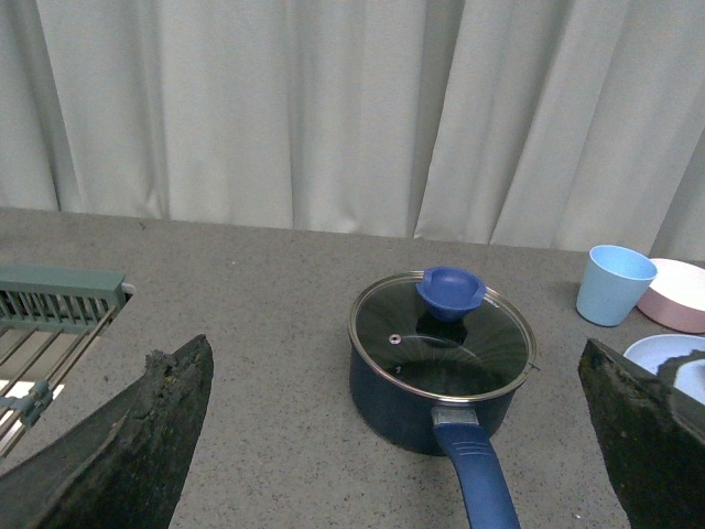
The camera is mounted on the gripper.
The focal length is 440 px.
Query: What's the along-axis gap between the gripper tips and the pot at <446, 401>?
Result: 16.0 cm from the fingertips.
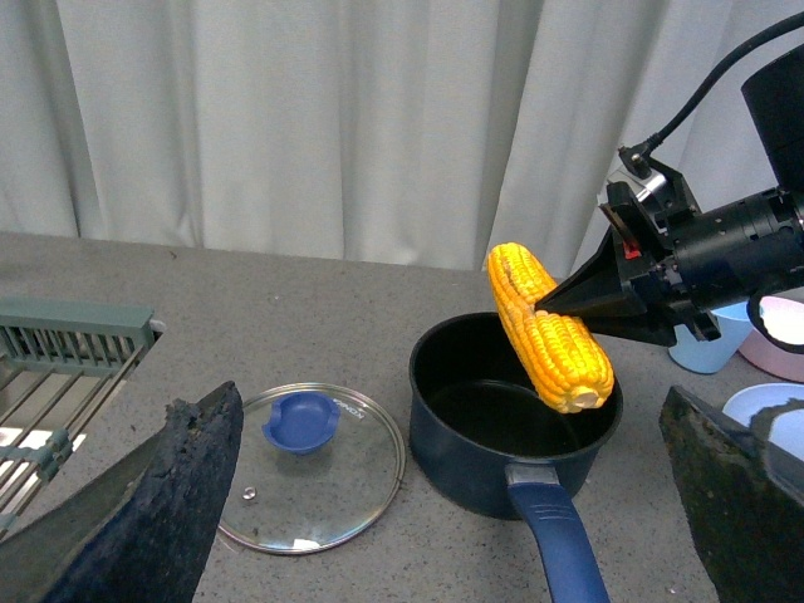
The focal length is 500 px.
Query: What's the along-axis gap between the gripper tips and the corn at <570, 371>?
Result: 16.2 cm from the fingertips.
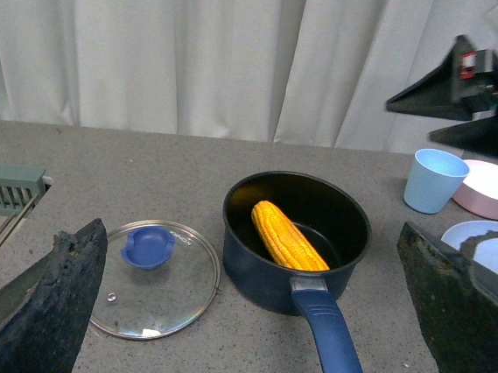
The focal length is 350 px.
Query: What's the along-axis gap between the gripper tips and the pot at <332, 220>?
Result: 29.0 cm from the fingertips.
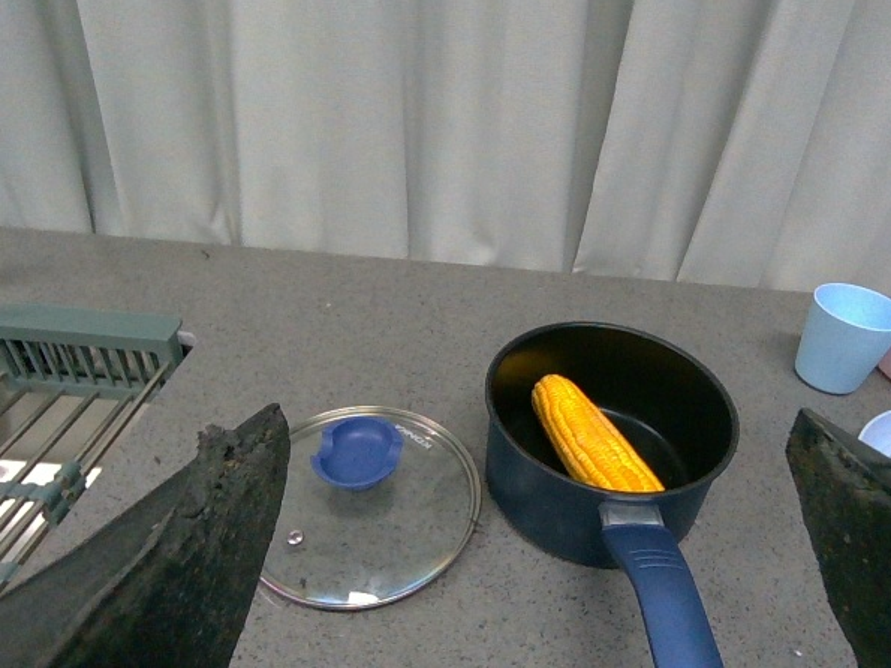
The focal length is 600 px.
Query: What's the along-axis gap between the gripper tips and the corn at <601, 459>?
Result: 21.0 cm from the fingertips.
